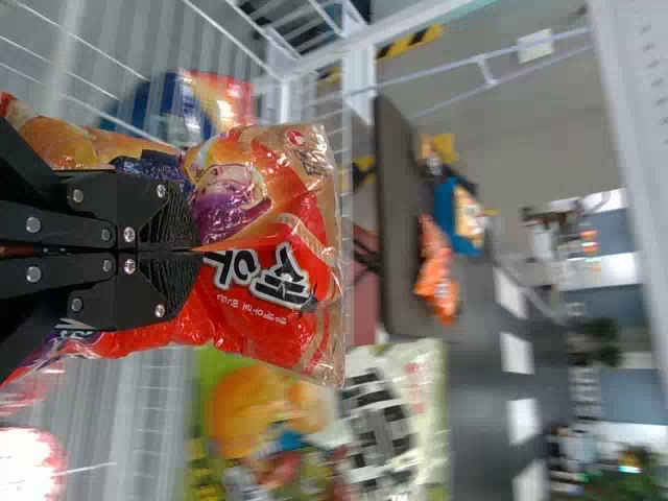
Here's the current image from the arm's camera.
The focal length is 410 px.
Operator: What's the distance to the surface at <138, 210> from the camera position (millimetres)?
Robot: 132 mm.
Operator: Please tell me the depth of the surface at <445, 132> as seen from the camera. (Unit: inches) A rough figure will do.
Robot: 71 in.
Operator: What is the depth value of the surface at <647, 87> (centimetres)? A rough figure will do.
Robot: 31 cm.
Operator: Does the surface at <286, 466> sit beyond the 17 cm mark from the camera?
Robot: Yes.
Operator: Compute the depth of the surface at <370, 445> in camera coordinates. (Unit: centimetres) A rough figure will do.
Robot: 32 cm.
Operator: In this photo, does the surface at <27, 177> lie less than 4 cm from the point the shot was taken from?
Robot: No.
